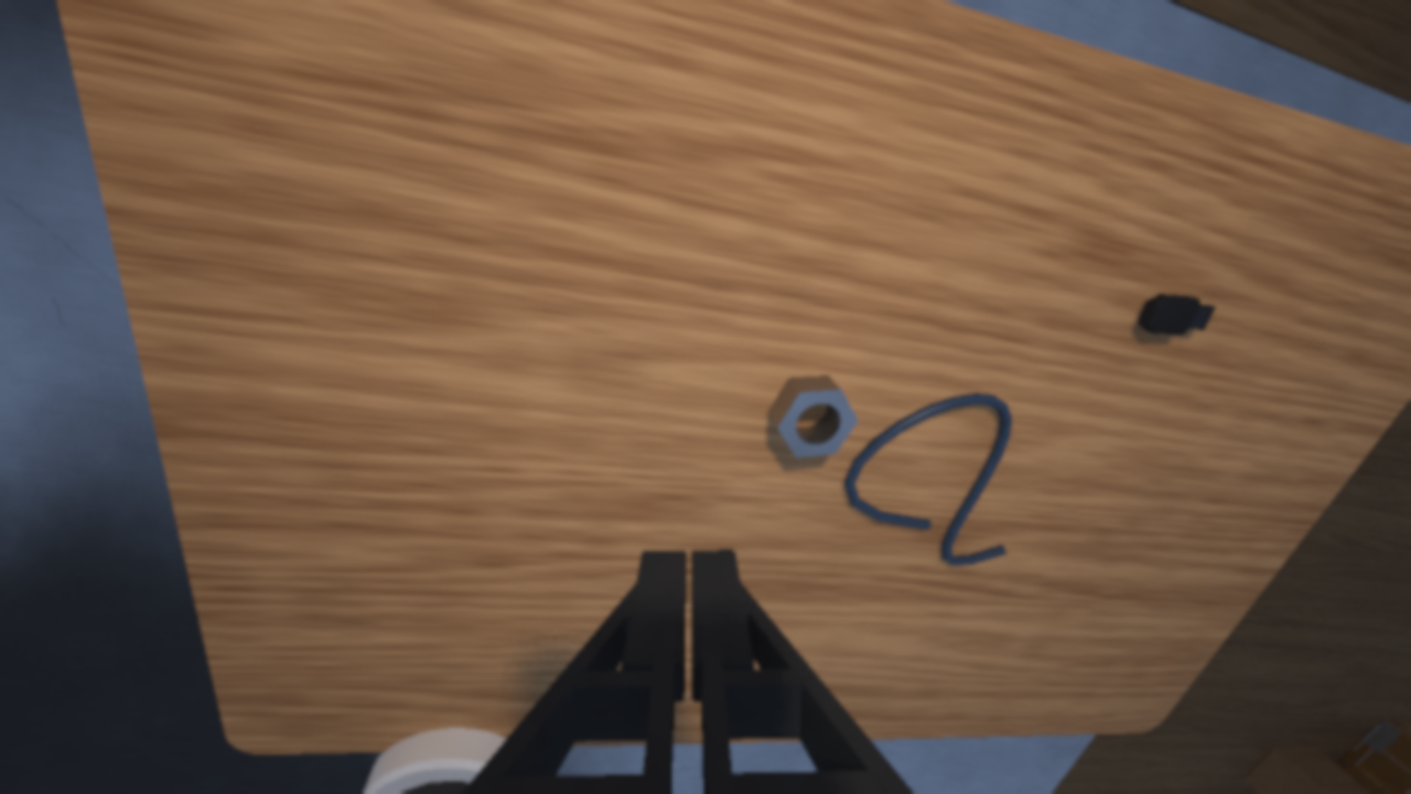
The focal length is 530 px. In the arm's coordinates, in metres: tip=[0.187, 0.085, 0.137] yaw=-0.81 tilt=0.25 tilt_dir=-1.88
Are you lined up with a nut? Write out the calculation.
Nut: pixel (821, 431)
Going straight down, the gripper lands at: (655, 372)
Error right in the image ~ 0.075 m
Error up in the image ~ -0.029 m
Image right, in the arm's axes = (cos(yaw), sin(yaw)) = (cos(-0.81), sin(-0.81)) = (0.689, -0.724)
Image up, in the arm's axes = (-sin(yaw), cos(yaw)) = (0.724, 0.689)
Move = error right * image right + error up * image up = 0.075 * (0.689, -0.724) + (-0.029) * (0.724, 0.689) = (0.031, -0.074) m
Goal = tip + move = (0.187, 0.085) + (0.031, -0.074) = (0.218, 0.011) m
Length of the move = sqrt(0.031**2 + (-0.074)**2) = 0.080 m
Lined up (within 0.02 m)? 0.080 >= 0.02, so no
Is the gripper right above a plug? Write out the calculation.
Plug: pixel (1173, 314)
Going straight down, the gripper lands at: (655, 372)
Error right in the image ~ 0.240 m
Error up in the image ~ 0.023 m
Image right, in the arm's axes = (cos(yaw), sin(yaw)) = (cos(-0.81), sin(-0.81)) = (0.689, -0.724)
Image up, in the arm's axes = (-sin(yaw), cos(yaw)) = (0.724, 0.689)
Move = error right * image right + error up * image up = 0.240 * (0.689, -0.724) + 0.023 * (0.724, 0.689) = (0.182, -0.158) m
Goal = tip + move = (0.187, 0.085) + (0.182, -0.158) = (0.369, -0.073) m
Length of the move = sqrt(0.182**2 + (-0.158)**2) = 0.241 m
Lined up (within 0.02 m)? 0.241 >= 0.02, so no
